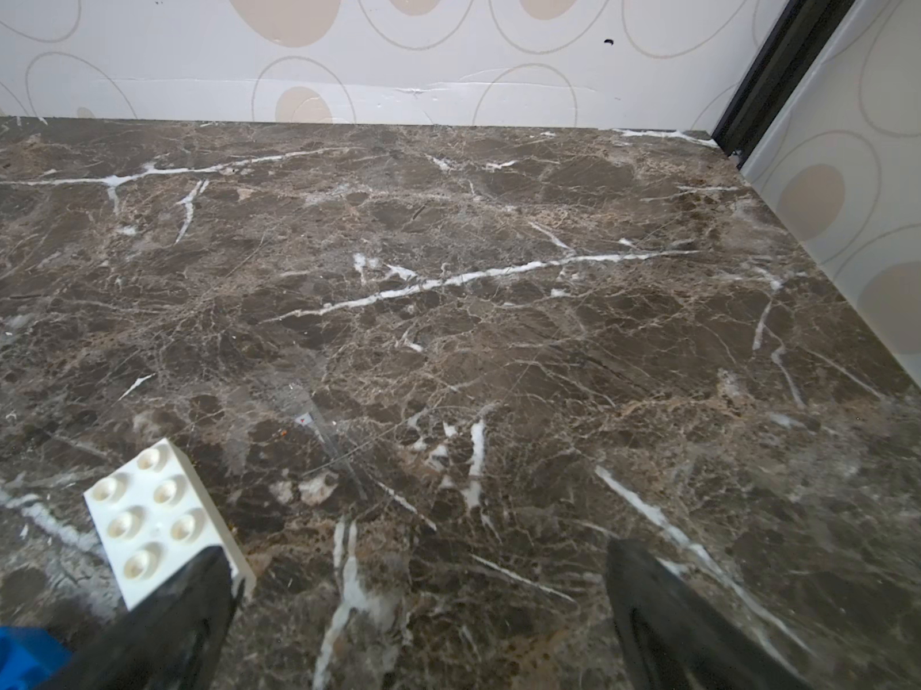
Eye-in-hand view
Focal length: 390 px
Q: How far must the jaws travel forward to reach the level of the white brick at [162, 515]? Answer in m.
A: approximately 0.037 m
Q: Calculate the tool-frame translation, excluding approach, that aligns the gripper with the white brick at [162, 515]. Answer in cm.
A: 9.5 cm to the left / 2.8 cm down
